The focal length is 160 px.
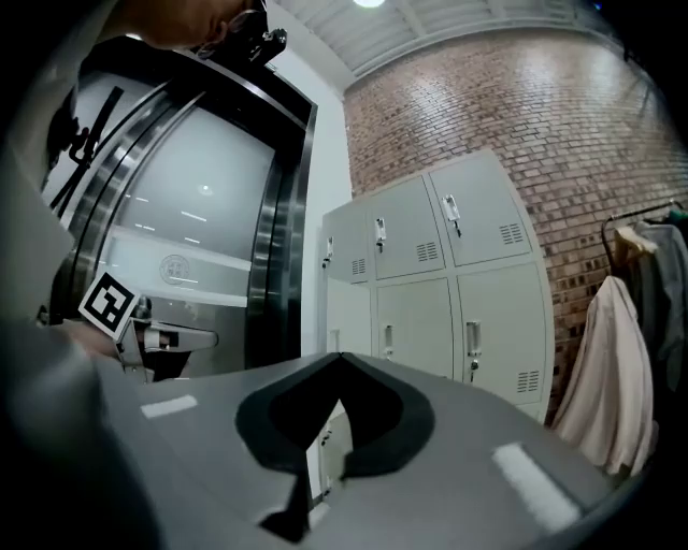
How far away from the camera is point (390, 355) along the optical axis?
49.8 cm
